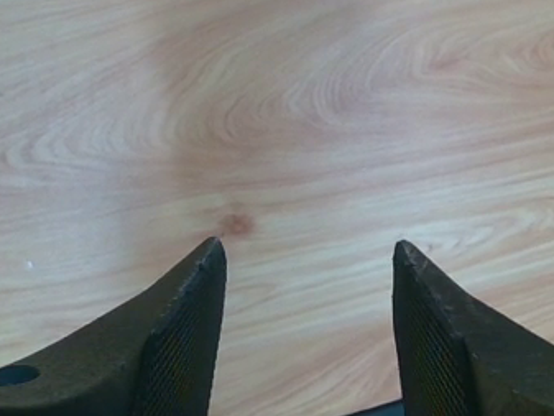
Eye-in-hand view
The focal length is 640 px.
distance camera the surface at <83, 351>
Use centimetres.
8.7
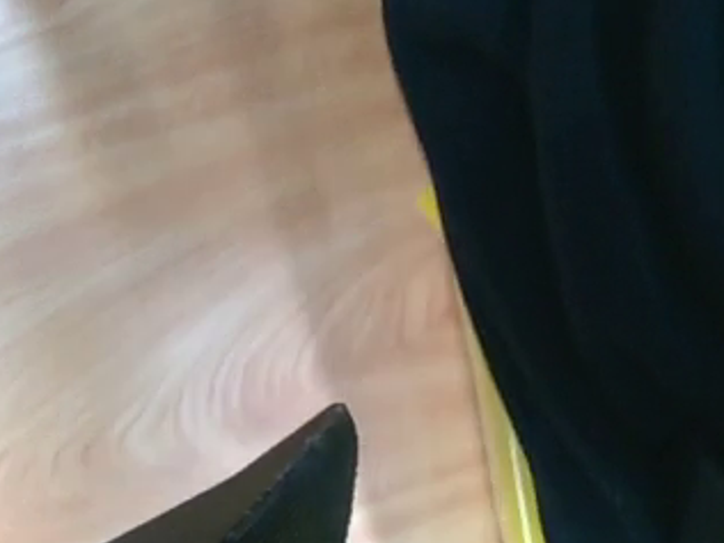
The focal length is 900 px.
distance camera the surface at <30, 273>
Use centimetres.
17.3
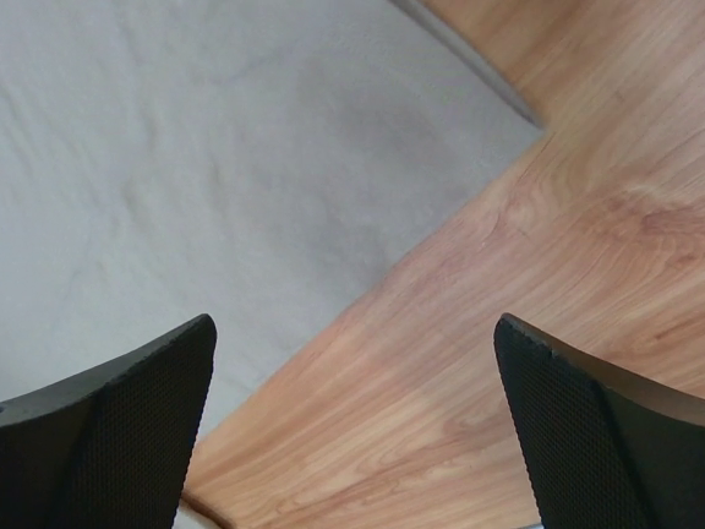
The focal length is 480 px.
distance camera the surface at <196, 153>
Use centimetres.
23.3
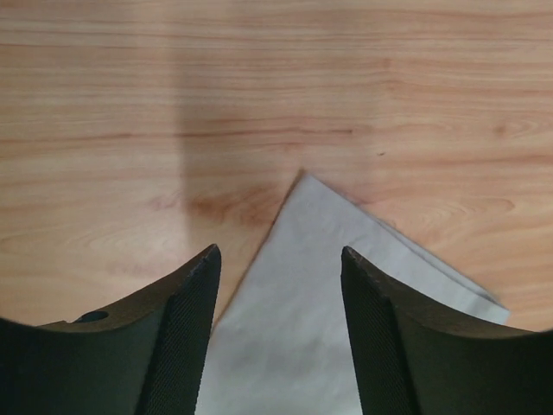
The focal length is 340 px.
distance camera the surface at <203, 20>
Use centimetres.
17.9
